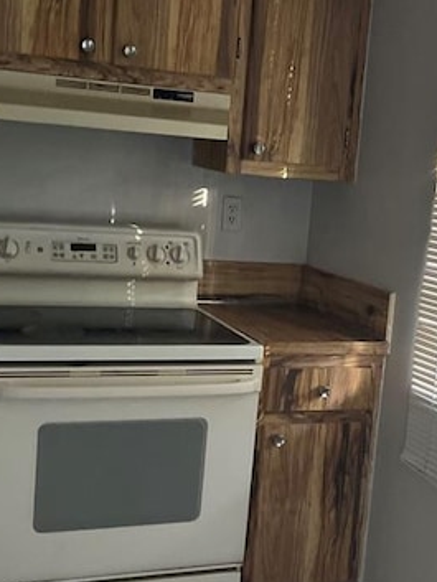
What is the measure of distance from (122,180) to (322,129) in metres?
0.67

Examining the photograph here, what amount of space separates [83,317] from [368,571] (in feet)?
3.93

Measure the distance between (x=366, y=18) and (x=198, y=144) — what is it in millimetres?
671

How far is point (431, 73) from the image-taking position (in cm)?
295

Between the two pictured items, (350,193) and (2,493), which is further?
(350,193)

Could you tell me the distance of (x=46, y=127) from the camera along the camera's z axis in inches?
128

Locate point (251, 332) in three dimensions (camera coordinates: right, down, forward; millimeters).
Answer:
(100, 124, 3063)

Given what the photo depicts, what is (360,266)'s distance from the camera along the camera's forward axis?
3.31m

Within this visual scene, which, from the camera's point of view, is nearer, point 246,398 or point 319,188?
point 246,398

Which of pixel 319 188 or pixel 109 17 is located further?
pixel 319 188

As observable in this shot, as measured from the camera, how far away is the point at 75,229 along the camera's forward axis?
315 centimetres

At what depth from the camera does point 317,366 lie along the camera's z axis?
3.04m

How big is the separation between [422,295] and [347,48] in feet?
2.83

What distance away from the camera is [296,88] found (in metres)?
3.20

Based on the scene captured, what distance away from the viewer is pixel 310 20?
10.5 feet

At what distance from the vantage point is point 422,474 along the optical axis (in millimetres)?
2916

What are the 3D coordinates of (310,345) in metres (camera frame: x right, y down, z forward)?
(0.27, 0.16, 3.00)

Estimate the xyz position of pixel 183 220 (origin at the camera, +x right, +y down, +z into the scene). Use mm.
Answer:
(-113, -236, 3451)

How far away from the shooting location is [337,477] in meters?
3.14

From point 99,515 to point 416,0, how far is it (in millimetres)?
1750

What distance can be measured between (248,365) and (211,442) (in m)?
0.24
